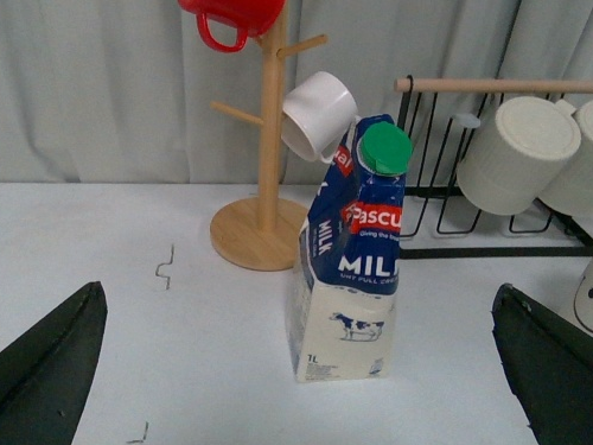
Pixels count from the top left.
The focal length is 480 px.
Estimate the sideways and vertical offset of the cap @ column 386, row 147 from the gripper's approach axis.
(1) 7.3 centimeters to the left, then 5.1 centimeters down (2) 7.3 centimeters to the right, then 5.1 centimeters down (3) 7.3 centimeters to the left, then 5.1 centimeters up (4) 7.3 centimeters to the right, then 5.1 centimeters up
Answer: (2) 7.3 centimeters to the right, then 5.1 centimeters down
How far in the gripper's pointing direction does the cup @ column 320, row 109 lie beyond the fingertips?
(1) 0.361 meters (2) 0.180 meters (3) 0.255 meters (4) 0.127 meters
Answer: (1) 0.361 meters
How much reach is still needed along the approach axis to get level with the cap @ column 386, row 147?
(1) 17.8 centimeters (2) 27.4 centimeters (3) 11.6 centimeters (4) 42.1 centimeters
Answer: (1) 17.8 centimeters
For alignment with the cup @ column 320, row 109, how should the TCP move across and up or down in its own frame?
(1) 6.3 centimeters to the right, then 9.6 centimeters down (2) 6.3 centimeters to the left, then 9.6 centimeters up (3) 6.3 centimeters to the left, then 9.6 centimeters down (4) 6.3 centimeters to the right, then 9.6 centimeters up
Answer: (1) 6.3 centimeters to the right, then 9.6 centimeters down
